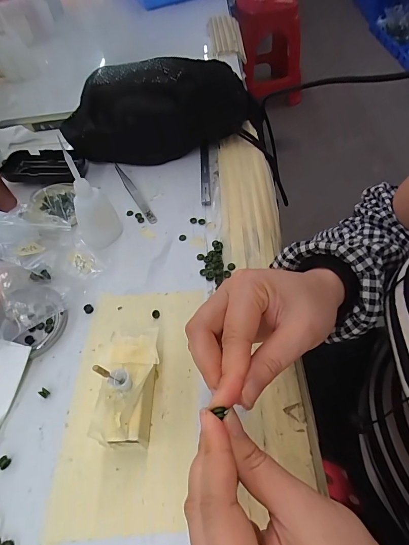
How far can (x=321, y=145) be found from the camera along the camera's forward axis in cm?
167.5

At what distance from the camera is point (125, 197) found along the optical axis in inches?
16.33

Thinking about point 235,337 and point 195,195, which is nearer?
point 235,337

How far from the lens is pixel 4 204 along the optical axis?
422mm

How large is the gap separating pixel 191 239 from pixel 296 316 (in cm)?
19.4

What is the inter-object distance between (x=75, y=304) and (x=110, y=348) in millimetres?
86

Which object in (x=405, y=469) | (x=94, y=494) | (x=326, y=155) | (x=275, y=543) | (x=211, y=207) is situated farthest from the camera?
(x=326, y=155)

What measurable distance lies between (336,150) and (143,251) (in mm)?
1626

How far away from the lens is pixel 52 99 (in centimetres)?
104.5

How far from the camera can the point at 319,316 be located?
0.213 meters

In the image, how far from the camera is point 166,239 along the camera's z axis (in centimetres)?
37.9

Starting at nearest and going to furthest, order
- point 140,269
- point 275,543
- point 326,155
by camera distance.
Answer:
point 275,543
point 140,269
point 326,155

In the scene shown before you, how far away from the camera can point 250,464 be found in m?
0.167

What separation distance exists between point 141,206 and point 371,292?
0.277 m

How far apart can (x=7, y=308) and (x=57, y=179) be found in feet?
0.671

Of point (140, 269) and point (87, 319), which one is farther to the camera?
point (140, 269)

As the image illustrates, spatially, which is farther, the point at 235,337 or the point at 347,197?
the point at 347,197

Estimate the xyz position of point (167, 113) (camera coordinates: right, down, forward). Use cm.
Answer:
(-4.6, -20.0, 41.0)

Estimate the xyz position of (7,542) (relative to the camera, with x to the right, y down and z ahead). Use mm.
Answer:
(-137, 188, 227)

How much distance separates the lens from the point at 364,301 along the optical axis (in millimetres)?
257

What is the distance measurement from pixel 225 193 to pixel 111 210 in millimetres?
140

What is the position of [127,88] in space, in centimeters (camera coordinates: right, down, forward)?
(-10.4, -24.8, 44.1)

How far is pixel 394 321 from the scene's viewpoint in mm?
250
